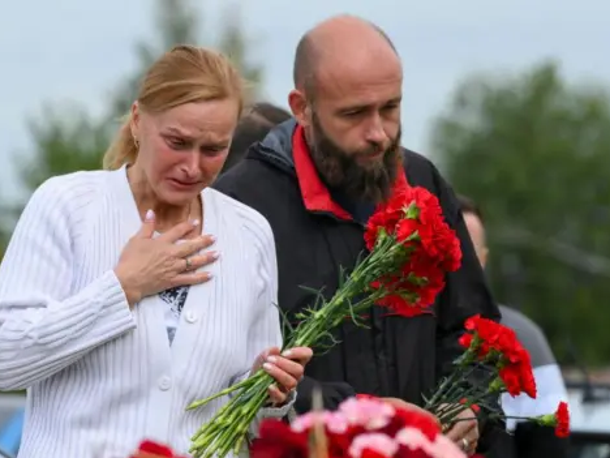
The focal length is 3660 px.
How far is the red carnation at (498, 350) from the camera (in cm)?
835.3
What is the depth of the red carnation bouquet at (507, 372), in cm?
847.2
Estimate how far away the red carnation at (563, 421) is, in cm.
842.0
